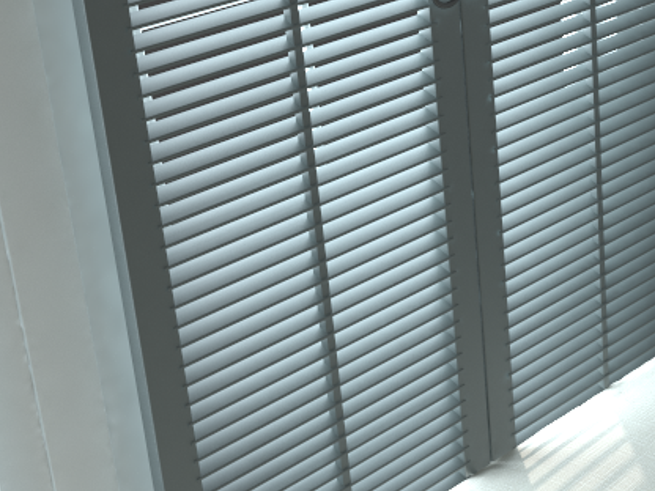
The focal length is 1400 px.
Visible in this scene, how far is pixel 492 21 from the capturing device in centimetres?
146

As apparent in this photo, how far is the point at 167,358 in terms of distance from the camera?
129 cm

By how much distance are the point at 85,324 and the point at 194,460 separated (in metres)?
0.17

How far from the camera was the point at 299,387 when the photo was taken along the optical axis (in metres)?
1.41

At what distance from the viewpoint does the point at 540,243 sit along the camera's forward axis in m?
1.61

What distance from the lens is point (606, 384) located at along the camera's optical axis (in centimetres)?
177

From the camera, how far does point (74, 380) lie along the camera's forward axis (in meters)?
1.30

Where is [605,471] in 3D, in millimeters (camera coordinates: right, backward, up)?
(307, -1543, -249)

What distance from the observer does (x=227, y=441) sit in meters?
1.36

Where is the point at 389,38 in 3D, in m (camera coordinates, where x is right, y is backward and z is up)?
(0.06, -1.37, 0.20)

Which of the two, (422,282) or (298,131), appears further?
(422,282)

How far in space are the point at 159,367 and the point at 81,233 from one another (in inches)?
5.5

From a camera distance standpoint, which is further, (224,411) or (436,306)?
(436,306)

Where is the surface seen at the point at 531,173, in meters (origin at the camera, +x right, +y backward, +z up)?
(0.23, -1.58, 0.08)

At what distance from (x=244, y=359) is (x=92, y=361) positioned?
0.50 ft

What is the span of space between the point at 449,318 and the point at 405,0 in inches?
14.4

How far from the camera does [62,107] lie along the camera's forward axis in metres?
1.22

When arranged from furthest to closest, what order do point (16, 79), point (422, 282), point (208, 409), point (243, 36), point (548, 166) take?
point (548, 166) → point (422, 282) → point (208, 409) → point (243, 36) → point (16, 79)

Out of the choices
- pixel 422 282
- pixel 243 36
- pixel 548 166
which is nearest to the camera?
pixel 243 36

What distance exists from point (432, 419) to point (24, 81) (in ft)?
2.02

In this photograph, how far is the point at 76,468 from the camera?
1322 mm

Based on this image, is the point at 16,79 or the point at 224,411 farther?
the point at 224,411

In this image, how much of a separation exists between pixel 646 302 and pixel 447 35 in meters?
0.55
